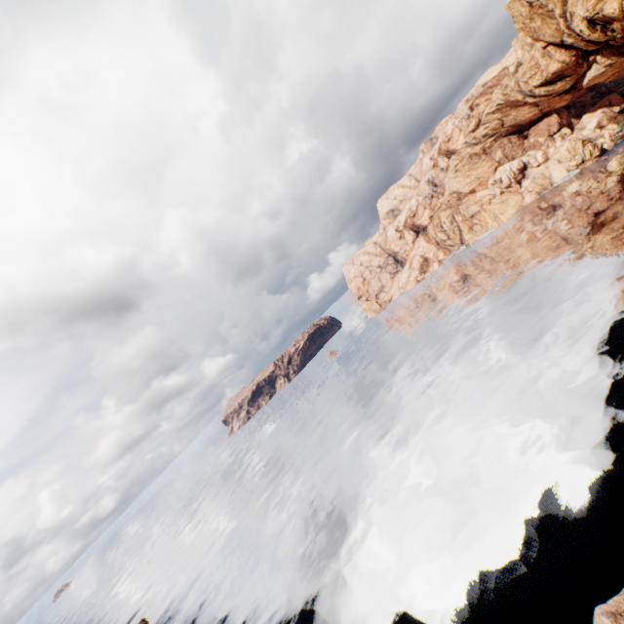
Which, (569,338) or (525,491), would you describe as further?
(569,338)

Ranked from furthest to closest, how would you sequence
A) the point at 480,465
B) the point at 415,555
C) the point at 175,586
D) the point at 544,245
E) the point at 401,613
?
the point at 175,586 > the point at 544,245 > the point at 480,465 > the point at 415,555 > the point at 401,613

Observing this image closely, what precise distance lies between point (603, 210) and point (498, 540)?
6386cm

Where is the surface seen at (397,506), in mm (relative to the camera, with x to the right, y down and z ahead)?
(10596, 24158, 38750)

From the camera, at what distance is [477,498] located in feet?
102

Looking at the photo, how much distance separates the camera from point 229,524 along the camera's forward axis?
253 feet

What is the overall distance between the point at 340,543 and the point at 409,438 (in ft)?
56.6

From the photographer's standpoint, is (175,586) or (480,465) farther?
(175,586)

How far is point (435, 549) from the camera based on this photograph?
30.4 meters

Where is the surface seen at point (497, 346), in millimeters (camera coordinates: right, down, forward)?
(29598, 5516, 49719)

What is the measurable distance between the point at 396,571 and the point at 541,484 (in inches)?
657

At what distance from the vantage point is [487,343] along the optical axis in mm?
52781

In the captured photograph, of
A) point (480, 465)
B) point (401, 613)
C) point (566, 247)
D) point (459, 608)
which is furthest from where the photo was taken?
point (566, 247)

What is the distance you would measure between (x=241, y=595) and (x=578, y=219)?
92.3m

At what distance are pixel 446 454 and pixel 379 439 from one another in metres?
16.6

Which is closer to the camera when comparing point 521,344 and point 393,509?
point 393,509

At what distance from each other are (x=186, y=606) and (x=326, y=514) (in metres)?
37.6

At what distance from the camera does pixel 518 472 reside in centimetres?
3016

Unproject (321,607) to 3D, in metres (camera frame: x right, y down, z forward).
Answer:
(1.05, 33.46, 35.28)

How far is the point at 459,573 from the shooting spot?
26844 mm

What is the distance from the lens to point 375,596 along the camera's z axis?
31.2 meters

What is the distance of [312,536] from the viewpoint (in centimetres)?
4706

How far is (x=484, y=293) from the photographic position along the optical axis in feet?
230
